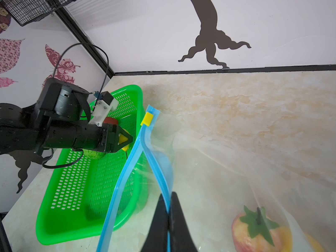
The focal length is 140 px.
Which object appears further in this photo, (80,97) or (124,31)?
(124,31)

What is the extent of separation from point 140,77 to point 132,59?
0.092 meters

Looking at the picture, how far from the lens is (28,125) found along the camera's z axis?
0.239m

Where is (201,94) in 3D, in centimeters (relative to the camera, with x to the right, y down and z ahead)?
(10.9, -9.9, 45.6)

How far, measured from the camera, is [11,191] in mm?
575

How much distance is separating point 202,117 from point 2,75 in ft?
2.361

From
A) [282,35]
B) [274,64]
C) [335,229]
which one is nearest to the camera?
[335,229]

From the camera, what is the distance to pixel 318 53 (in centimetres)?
35.8

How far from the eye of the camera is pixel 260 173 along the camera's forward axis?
0.285m

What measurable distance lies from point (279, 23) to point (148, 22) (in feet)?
1.299

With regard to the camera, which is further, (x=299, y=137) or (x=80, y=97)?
(x=299, y=137)

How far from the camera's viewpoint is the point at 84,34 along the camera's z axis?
0.667 metres

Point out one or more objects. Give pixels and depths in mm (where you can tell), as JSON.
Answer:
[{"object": "yellow lemon", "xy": [123, 140], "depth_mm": 393}, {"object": "strawberry", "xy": [255, 231], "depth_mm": 245}, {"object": "zipper", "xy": [157, 166]}]

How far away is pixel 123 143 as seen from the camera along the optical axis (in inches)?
15.41

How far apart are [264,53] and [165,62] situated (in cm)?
35.4

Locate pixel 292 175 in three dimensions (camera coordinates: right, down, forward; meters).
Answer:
(0.229, 0.085, 0.264)

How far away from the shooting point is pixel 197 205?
30.0 centimetres

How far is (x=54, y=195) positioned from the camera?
1.180ft
